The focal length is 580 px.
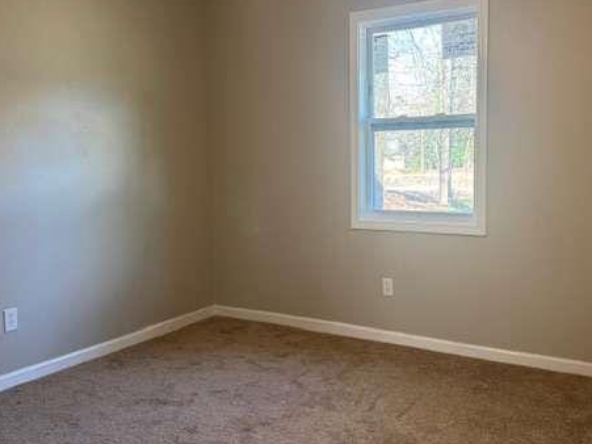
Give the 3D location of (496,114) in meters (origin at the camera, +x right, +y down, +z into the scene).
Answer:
(1.19, -0.63, 3.38)

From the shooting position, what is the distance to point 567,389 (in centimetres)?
306

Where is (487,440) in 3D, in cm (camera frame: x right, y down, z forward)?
(83, 95, 254)

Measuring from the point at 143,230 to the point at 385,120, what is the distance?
1.82 metres

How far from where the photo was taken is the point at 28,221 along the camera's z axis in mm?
3388

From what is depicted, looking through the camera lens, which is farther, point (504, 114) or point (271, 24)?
point (271, 24)

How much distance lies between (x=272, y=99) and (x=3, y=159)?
1.83 meters

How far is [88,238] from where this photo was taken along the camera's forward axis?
12.2 feet

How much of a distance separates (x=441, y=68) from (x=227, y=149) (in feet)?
5.76

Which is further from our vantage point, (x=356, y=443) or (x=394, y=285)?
(x=394, y=285)

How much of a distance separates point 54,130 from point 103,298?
43.5 inches

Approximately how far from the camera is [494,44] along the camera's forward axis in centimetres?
335

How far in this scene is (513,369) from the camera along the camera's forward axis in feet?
11.1

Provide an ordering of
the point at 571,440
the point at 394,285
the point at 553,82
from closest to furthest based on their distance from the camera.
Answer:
the point at 571,440 → the point at 553,82 → the point at 394,285

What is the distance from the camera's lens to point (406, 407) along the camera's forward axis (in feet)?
9.53

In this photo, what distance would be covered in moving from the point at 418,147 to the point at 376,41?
78 cm

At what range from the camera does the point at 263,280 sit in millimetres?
4434

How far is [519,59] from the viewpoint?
328 cm

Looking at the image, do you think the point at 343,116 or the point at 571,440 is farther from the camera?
the point at 343,116

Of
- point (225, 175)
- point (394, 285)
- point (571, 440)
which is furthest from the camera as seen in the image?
point (225, 175)

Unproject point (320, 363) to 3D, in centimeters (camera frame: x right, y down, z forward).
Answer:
(15, 85, 355)

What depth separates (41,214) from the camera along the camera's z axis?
11.3 ft

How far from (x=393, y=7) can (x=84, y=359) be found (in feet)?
9.61
